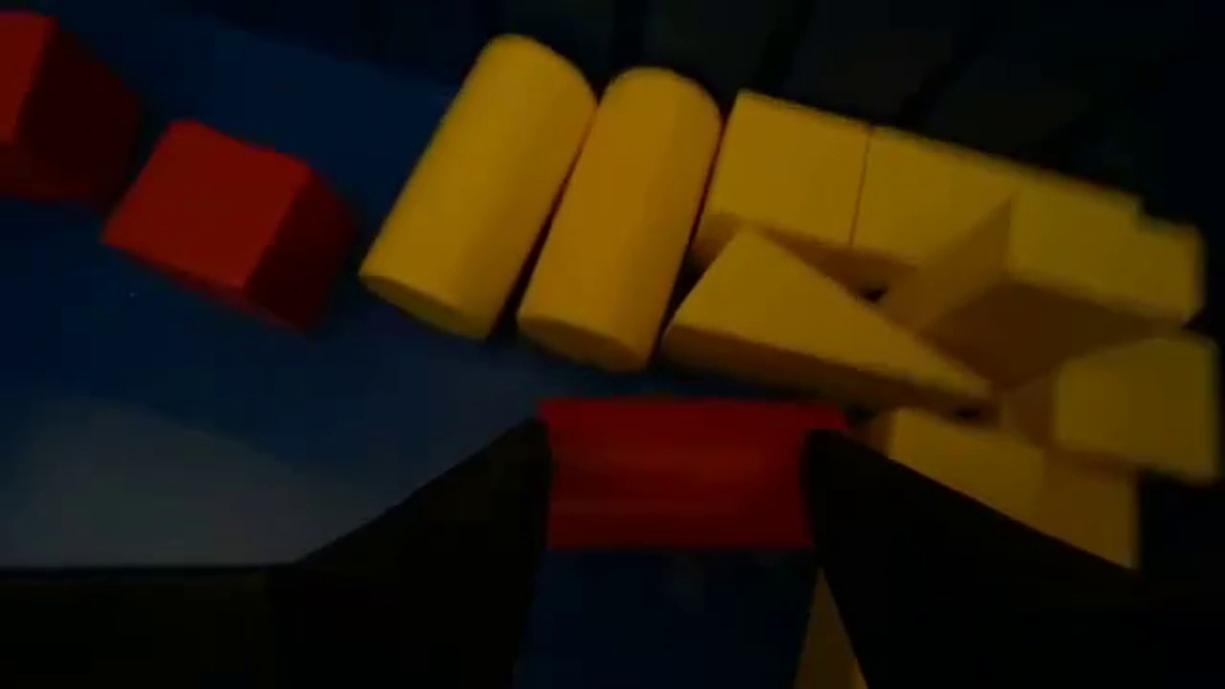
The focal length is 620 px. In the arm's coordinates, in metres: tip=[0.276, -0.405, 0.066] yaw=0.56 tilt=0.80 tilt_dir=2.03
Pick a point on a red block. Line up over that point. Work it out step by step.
Red block: at (682, 477)
Where the gripper would land: (678, 454)
Error right in the picture ≈ 0.001 m
Error up in the picture ≈ -0.004 m
Picture right, in the arm's axes = (cos(yaw), sin(yaw)) = (cos(0.56), sin(0.56)) = (0.847, 0.531)
Picture up, in the arm's axes = (-sin(yaw), cos(yaw)) = (-0.531, 0.847)
Move = error right × picture right + error up × picture up = 0.001 × (0.847, 0.531) + (-0.004) × (-0.531, 0.847) = (0.003, -0.003) m
Goal = tip + move = (0.276, -0.405) + (0.003, -0.003) = (0.279, -0.408) m
Length of the move = √(0.003² + (-0.003)²) = 0.004 m
Lined up to begin with (within 0.02 m)? 0.004 < 0.02, so yes
